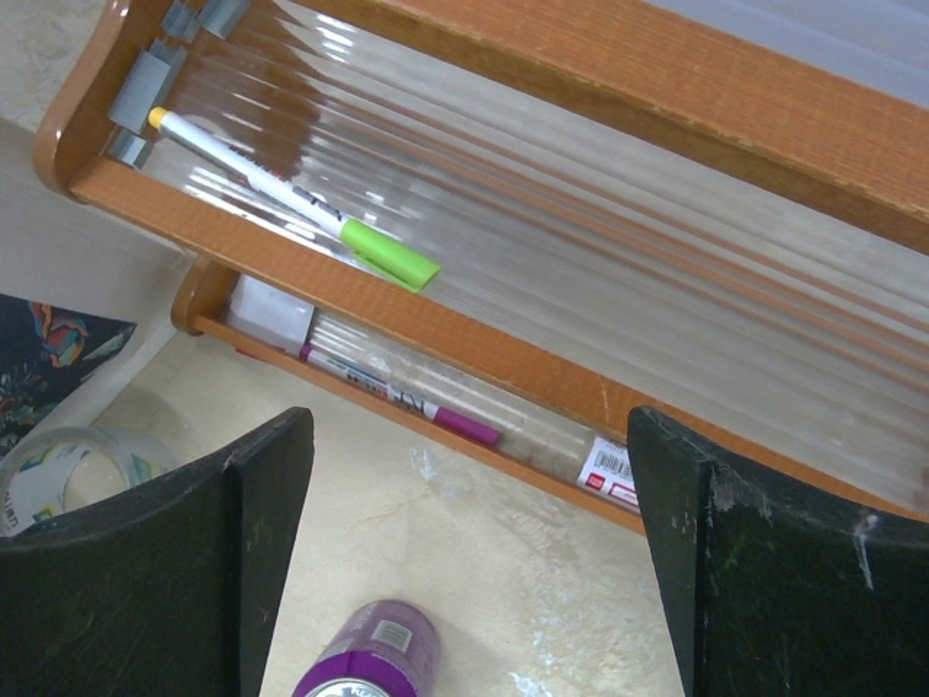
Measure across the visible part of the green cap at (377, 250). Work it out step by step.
Physical size ~ 4.1 cm
Edges: (342, 231), (429, 280)
Apparent size = sqrt((429 - 342)**2 + (280 - 231)**2) = 100 px
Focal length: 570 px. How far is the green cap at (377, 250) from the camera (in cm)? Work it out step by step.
Distance from the camera = focal length * physical size / apparent size = 570 * 4.1 / 100 = 23.4 cm
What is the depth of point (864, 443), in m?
0.367
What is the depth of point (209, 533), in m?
0.091
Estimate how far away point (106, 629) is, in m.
0.066
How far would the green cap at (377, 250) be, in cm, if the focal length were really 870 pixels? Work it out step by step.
Distance from the camera = focal length * physical size / apparent size = 870 * 4.1 / 100 = 35.7 cm
